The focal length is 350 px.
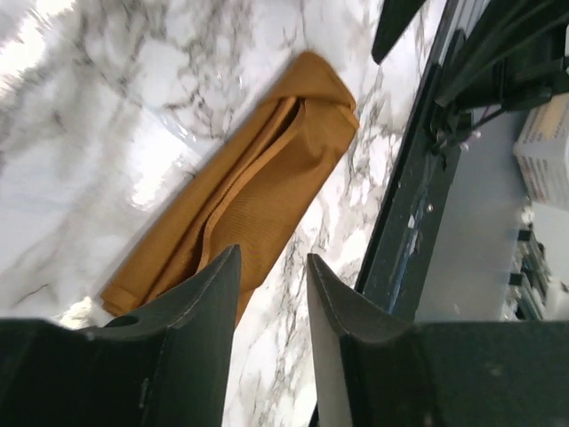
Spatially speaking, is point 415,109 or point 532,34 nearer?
point 532,34

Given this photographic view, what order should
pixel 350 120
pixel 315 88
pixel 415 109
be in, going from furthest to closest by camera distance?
pixel 415 109
pixel 350 120
pixel 315 88

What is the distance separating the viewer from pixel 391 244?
40.8cm

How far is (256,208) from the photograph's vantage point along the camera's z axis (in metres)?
0.243

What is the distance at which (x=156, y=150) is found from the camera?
209 mm

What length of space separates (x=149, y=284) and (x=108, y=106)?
0.101 m

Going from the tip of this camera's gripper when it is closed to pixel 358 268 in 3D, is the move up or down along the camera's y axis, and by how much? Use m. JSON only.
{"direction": "down", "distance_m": 0.034}

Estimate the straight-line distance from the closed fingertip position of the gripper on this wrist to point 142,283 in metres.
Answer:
0.085

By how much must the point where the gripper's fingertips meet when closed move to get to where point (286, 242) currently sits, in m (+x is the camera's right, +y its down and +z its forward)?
(0.006, 0.000, 0.115)

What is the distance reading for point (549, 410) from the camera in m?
0.029

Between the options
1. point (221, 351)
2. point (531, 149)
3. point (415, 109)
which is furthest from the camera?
point (531, 149)

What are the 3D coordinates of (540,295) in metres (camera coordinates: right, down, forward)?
(0.652, 0.200, 0.883)

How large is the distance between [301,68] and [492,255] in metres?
0.584

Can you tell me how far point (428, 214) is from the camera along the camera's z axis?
465 millimetres

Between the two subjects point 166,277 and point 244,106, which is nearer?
point 166,277

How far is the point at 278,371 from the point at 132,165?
0.650ft

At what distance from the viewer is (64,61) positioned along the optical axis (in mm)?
174

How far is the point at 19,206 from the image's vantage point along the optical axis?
0.537ft

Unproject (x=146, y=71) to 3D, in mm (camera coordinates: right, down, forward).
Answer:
(-83, -86, 203)

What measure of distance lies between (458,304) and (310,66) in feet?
1.507

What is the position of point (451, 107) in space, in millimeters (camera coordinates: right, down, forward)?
(229, -154, 482)

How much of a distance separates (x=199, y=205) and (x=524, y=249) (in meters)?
0.847

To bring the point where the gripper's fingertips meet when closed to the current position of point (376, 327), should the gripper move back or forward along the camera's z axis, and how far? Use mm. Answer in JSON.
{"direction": "back", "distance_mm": 78}

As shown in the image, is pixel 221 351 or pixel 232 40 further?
pixel 232 40

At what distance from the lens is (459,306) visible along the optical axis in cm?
55.7

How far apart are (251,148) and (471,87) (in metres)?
0.372

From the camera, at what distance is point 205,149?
0.232 metres
